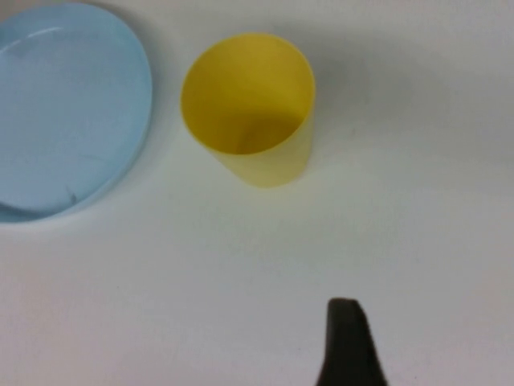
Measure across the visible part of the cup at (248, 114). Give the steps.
Actual span ≈ 9.5 cm
Edges: (248, 34), (248, 182)
Apparent span = 182 - 34 = 148 px
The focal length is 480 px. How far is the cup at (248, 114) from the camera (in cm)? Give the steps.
Distance from the camera = focal length · actual span / apparent span = 480 · 9.5 / 148 = 30.8 cm
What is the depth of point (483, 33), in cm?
34.7
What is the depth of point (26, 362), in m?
0.345
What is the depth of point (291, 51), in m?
0.278
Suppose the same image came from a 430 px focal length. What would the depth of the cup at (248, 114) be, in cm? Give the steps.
Distance from the camera = focal length · actual span / apparent span = 430 · 9.5 / 148 = 27.6 cm
